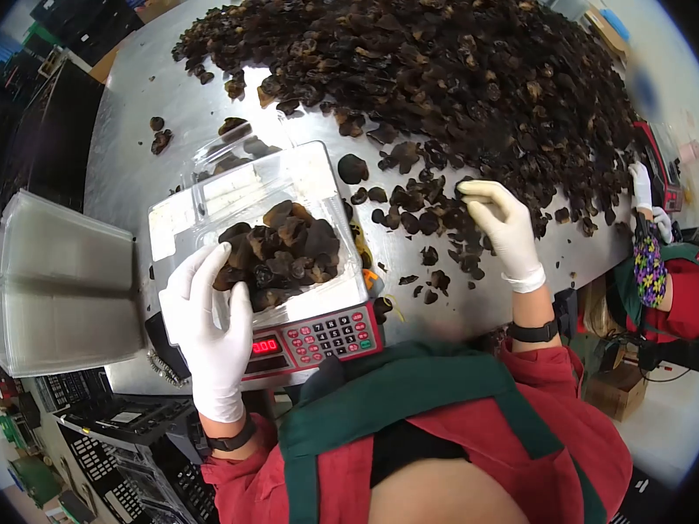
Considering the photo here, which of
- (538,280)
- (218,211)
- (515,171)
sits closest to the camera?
(538,280)

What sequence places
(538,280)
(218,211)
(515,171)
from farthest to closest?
(515,171) → (218,211) → (538,280)

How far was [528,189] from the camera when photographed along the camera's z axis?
40.0 centimetres

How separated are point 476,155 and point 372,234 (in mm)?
244

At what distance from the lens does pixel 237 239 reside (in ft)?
0.913

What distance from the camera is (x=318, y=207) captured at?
322 mm

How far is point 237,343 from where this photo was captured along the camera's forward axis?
0.216 m

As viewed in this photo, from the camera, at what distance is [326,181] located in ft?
1.068

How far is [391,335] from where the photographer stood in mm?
424

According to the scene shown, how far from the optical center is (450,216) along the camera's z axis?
1.395 ft

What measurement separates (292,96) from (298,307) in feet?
1.268

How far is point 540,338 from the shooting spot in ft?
0.935

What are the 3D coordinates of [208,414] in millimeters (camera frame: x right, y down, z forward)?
(-143, 159, 217)

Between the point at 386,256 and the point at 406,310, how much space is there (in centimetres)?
9.2

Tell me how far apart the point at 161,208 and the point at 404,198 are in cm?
38.4

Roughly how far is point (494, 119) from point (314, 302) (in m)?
0.447

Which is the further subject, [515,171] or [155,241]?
[515,171]

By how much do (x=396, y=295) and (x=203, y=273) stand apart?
0.298 meters

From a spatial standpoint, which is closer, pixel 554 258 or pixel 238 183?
pixel 238 183

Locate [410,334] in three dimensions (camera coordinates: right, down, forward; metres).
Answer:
(0.101, 0.119, 0.427)

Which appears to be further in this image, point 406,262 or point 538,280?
point 406,262

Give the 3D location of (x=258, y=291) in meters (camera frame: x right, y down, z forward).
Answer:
(-0.098, 0.032, 0.279)

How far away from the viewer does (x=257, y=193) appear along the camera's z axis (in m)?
0.325
